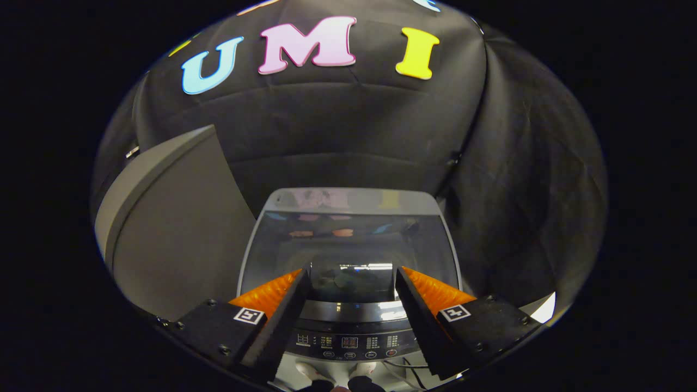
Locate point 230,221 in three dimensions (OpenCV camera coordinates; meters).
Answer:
(-0.209, 0.036, 0.255)

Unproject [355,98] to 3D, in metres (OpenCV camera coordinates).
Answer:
(0.012, -0.440, 0.547)

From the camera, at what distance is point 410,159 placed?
0.767 m

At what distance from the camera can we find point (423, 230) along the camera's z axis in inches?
12.16

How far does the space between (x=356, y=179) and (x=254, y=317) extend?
79.5cm

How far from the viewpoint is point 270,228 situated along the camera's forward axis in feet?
1.044

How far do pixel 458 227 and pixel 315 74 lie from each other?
103.4 centimetres

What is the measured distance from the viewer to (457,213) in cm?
83.1

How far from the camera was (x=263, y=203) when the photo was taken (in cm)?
87.6

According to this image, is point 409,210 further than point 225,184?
Yes

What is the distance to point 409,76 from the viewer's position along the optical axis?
47.5cm

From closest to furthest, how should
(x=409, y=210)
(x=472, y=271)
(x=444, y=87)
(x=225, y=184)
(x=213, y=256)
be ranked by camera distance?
(x=213, y=256), (x=225, y=184), (x=409, y=210), (x=444, y=87), (x=472, y=271)

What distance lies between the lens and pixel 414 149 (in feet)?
2.389

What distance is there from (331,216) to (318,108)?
0.497 m

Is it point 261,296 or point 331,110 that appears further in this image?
point 331,110

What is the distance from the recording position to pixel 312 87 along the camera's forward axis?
1.635ft

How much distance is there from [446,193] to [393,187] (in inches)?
12.28

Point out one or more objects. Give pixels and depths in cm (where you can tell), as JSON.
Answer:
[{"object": "washing machine", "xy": [349, 206], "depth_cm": 33.5}, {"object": "control panel", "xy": [352, 342]}]
